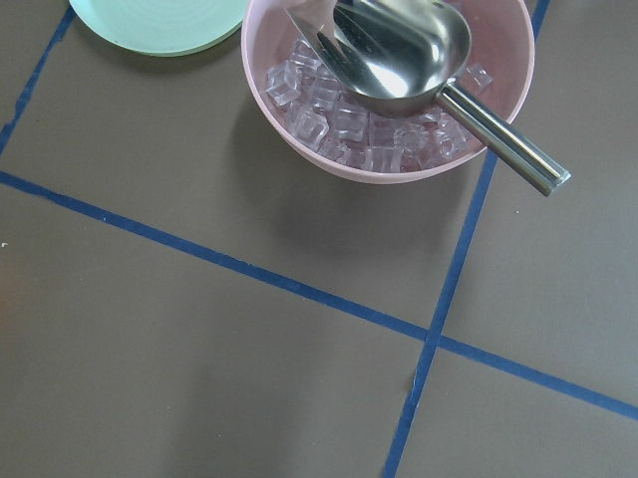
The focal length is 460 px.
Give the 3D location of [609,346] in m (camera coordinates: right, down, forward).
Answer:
(0.233, 0.088, 0.370)

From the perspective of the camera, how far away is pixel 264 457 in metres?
0.354

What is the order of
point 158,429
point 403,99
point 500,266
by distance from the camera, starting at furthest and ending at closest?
point 500,266 → point 158,429 → point 403,99

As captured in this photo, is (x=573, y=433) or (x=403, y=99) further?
(x=573, y=433)

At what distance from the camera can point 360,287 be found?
1.235 ft

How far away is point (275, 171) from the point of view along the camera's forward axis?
393 mm

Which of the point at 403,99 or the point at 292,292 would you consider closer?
the point at 403,99

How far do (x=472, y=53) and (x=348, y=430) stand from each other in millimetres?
313

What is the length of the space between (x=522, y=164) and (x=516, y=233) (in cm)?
12.4

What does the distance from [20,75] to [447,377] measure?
0.448 meters

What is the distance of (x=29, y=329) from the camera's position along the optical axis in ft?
1.208

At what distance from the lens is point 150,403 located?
35.9cm

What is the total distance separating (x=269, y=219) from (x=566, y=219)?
24.9cm

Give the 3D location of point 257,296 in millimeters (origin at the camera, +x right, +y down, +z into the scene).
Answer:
(-51, 48, 374)

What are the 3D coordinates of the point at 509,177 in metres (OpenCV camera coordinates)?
(0.162, -0.051, 0.393)

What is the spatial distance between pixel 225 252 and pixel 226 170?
0.070 m

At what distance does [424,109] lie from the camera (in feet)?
1.019

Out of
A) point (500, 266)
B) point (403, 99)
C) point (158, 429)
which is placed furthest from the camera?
point (500, 266)

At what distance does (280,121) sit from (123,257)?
6.76 inches

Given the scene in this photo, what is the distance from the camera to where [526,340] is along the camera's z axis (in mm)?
370

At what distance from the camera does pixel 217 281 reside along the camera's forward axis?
0.376m

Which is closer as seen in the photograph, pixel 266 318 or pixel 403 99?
pixel 403 99

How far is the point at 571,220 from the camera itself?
387 millimetres
